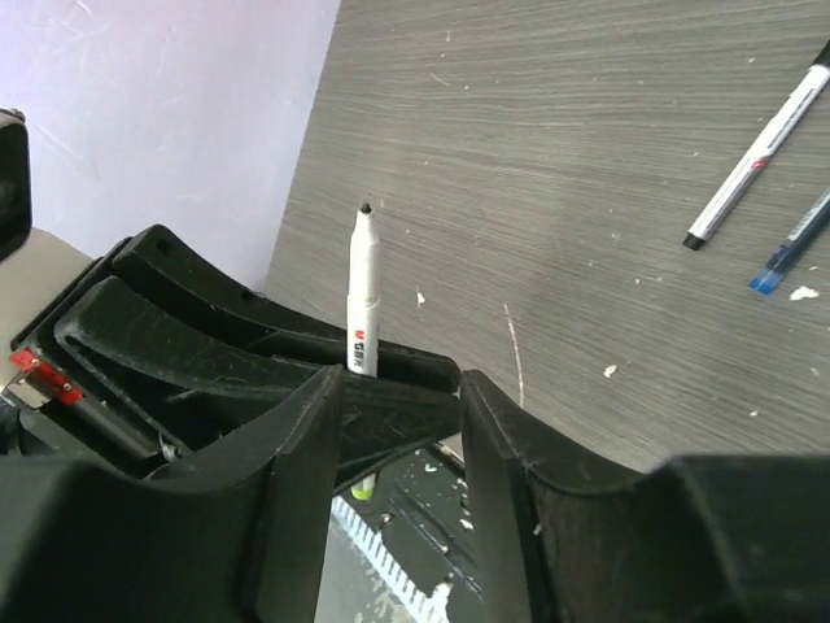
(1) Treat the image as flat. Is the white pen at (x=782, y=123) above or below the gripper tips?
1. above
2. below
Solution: 1.
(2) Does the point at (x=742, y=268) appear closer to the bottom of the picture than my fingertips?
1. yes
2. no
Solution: 2.
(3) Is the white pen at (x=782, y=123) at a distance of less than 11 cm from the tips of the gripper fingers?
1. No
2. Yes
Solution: 1.
